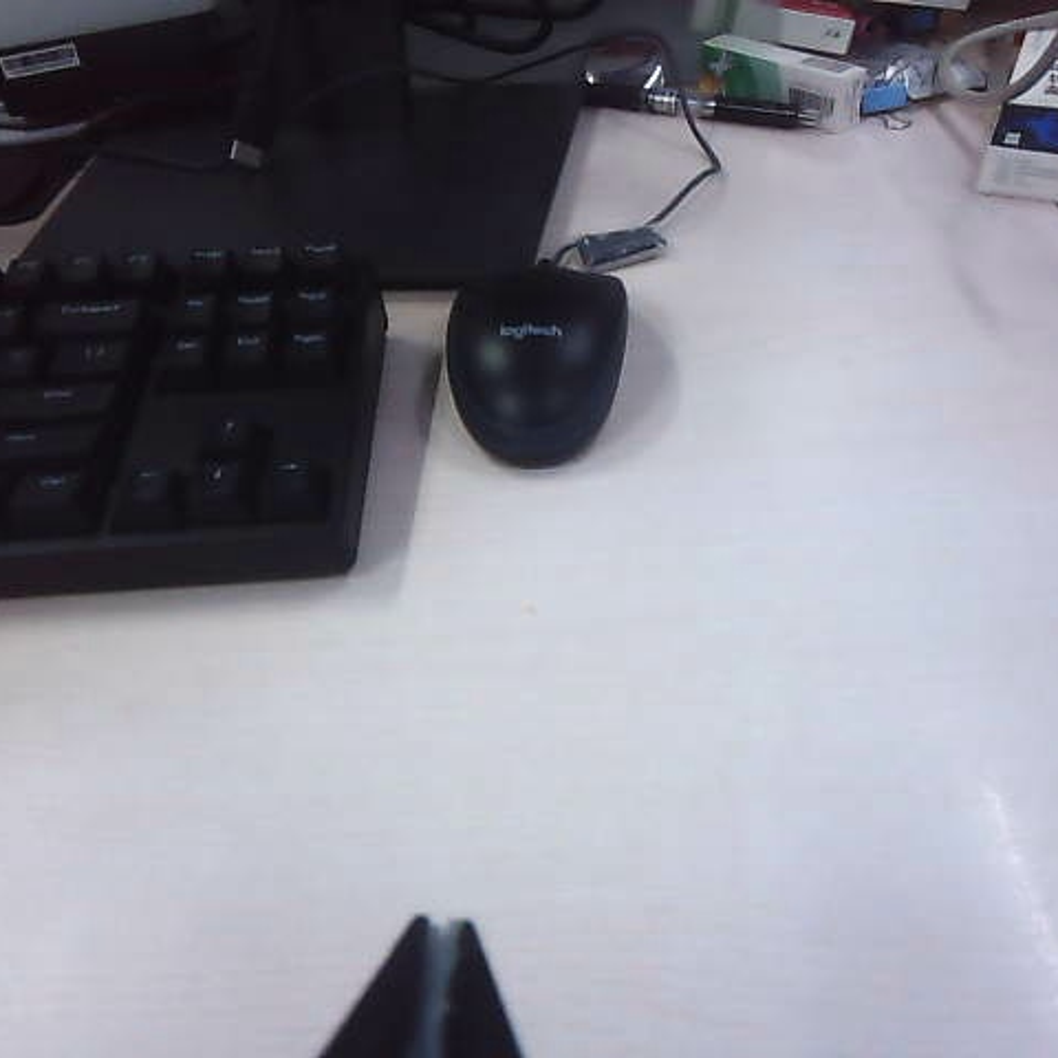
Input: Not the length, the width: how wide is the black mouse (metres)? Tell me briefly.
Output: Around 0.057 meters across.
